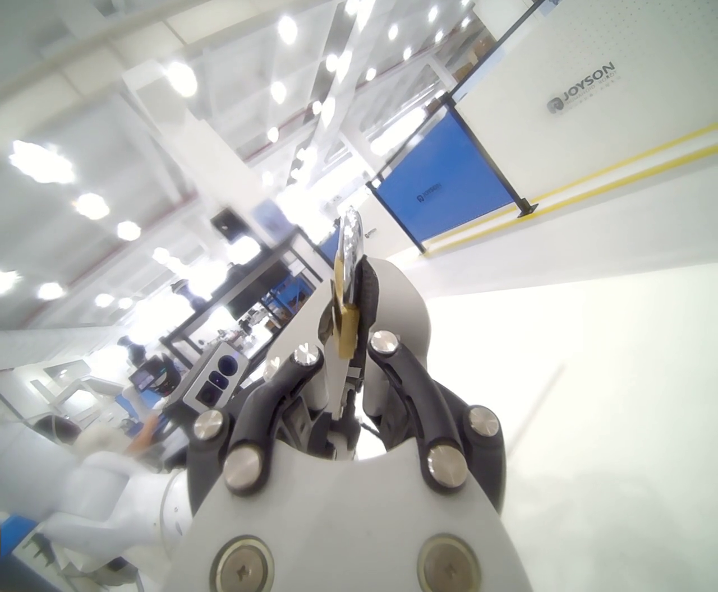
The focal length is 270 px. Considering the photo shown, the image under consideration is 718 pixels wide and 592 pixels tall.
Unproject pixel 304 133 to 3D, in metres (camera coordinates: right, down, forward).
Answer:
(-0.850, -2.578, 4.625)

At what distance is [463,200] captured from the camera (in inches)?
103.58

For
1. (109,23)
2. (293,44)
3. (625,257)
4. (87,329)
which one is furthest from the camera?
(87,329)

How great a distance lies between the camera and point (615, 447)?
0.718ft

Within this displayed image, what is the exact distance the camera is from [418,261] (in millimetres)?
3493

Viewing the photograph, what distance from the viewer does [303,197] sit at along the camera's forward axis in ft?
18.050

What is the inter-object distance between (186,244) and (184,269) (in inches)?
20.69

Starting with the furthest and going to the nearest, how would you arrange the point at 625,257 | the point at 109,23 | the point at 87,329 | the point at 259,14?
the point at 87,329 > the point at 259,14 > the point at 109,23 > the point at 625,257

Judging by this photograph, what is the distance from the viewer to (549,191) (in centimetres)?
200.4

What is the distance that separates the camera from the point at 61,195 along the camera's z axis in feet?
8.365

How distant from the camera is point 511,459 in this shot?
27.9 centimetres

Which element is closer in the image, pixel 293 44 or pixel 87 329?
pixel 293 44

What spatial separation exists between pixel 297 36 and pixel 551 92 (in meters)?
2.842

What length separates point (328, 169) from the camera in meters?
5.472

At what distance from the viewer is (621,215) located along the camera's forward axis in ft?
4.348

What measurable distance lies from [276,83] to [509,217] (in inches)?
126.63

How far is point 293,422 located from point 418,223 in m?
3.425

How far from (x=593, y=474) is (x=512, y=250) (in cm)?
201.1

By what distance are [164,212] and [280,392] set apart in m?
4.963

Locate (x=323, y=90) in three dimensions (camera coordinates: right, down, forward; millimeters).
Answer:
(-462, -3019, 4159)

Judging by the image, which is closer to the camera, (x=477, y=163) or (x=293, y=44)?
(x=477, y=163)

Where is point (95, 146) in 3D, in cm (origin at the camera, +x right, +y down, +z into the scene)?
(-248.4, -131.0, 243.5)

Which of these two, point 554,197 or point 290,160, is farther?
point 290,160
